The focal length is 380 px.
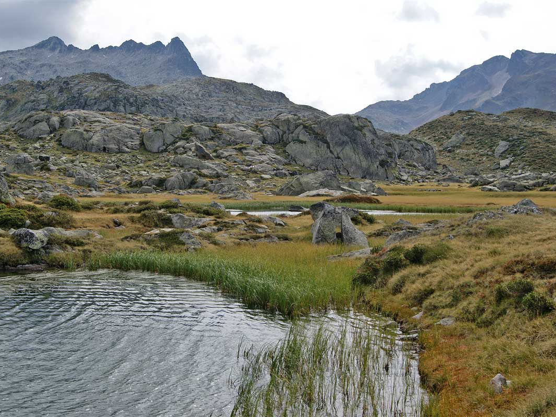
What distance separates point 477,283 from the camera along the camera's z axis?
16.6 m

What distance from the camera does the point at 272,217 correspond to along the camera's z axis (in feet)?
174

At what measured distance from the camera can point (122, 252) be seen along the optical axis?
97.4 ft

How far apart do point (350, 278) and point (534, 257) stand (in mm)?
9261

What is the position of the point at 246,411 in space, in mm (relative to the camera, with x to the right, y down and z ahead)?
(-827, 5242, 9782)

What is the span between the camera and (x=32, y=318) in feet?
53.7

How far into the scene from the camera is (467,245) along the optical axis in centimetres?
2136

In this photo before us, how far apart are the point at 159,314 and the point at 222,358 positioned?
18.7 feet

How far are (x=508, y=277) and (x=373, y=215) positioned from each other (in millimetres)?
45145

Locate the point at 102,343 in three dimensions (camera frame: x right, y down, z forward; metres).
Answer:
(-6.54, 5.05, 14.02)

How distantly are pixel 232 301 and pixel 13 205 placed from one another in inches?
1286

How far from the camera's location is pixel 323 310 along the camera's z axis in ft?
59.8

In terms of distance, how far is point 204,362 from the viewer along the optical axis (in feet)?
42.0

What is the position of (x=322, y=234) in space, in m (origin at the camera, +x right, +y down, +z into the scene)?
(4.25, 2.55, 36.61)

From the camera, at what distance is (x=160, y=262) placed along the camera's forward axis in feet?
88.3

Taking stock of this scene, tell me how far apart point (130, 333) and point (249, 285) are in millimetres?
6723

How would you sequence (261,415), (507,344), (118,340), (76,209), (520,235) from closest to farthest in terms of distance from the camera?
(261,415)
(507,344)
(118,340)
(520,235)
(76,209)

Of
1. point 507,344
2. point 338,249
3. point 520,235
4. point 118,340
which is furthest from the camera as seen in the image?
point 338,249

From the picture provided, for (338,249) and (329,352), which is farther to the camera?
(338,249)

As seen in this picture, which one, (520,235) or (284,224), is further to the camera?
(284,224)

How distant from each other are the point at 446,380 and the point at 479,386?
3.21 feet

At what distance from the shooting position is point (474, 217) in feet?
85.5

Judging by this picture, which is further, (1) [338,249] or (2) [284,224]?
(2) [284,224]
